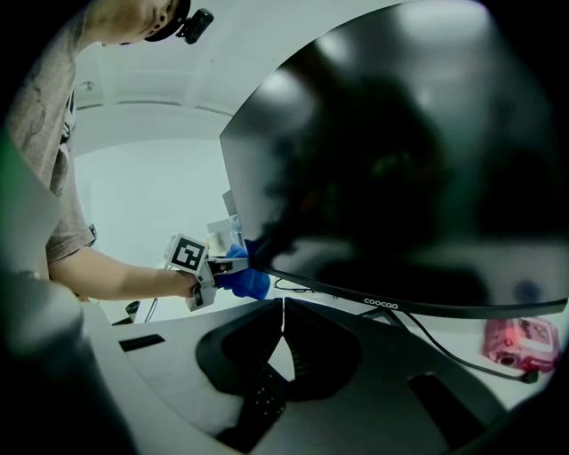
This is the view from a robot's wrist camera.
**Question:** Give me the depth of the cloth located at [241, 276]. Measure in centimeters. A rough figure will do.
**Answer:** ~33 centimeters

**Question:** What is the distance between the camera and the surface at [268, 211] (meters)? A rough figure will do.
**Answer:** ~0.24 meters

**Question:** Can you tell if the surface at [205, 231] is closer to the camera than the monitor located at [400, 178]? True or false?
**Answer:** false

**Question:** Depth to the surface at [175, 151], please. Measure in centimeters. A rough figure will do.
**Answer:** ~153 centimeters

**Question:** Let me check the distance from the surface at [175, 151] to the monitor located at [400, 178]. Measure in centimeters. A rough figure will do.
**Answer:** ~255 centimeters

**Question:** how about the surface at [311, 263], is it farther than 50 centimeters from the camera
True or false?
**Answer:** false

